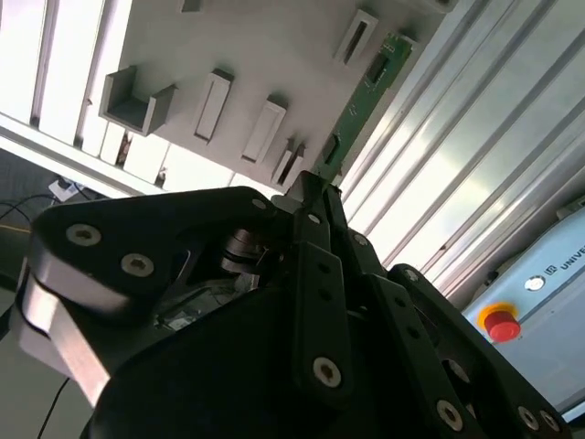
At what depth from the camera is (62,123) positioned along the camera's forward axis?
322 millimetres

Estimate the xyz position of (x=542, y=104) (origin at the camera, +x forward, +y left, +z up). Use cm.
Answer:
(28.8, -20.2, 9.0)

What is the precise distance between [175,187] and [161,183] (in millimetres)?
14

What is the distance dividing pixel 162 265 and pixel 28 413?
1693 millimetres

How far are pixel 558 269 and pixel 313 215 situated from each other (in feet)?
1.005

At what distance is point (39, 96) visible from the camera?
12.26 inches

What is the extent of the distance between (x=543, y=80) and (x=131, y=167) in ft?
1.172

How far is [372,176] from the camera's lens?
0.330 metres

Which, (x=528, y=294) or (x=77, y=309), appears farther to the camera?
(x=528, y=294)

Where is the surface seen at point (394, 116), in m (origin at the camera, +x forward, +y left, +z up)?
(0.301, -0.086, 0.083)

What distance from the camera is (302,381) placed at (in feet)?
0.199

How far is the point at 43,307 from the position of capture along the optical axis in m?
0.073

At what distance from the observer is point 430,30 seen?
10.19 inches

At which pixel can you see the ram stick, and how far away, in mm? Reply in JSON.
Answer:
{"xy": [364, 89], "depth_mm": 169}

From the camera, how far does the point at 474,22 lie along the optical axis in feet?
0.858

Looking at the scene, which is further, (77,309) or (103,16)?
(103,16)

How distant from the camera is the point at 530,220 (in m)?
0.340

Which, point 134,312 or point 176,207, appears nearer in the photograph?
point 134,312
